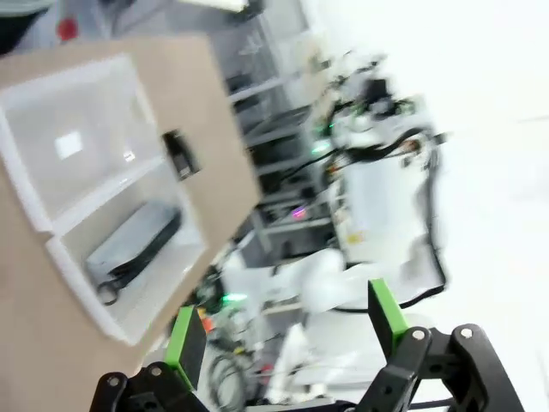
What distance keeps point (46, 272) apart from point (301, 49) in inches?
91.62

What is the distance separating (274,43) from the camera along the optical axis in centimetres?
360.4

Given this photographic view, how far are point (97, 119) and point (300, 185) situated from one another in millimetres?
2391

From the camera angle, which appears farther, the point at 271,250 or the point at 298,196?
the point at 271,250

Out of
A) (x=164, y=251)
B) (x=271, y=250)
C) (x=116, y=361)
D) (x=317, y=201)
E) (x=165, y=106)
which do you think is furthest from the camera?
(x=271, y=250)

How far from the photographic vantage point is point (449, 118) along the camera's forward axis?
10.746 ft

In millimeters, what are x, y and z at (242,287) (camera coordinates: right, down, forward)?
(-109, 250, 988)

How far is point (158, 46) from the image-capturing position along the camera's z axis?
67.9 cm

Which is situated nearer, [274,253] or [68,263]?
[68,263]

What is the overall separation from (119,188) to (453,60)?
12.488 feet

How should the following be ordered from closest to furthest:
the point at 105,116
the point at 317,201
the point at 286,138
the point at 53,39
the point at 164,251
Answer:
the point at 105,116 → the point at 164,251 → the point at 53,39 → the point at 286,138 → the point at 317,201

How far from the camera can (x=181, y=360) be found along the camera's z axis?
0.112m

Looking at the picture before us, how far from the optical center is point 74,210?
40.4cm

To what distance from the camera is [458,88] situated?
3.063 metres

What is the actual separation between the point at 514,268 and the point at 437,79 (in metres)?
2.309

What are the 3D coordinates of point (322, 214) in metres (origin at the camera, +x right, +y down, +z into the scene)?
(0.443, 0.031, 2.973)

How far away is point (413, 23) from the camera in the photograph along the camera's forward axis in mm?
2895

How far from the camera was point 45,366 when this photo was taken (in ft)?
1.077

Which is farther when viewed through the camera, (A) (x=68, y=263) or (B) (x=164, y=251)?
(B) (x=164, y=251)

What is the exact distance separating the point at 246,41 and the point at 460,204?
3.445 metres

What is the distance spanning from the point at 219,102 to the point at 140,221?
20.91 inches

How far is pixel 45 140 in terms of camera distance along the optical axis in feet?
1.295

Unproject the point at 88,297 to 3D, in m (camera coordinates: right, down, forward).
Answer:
(-0.281, 0.130, 0.397)
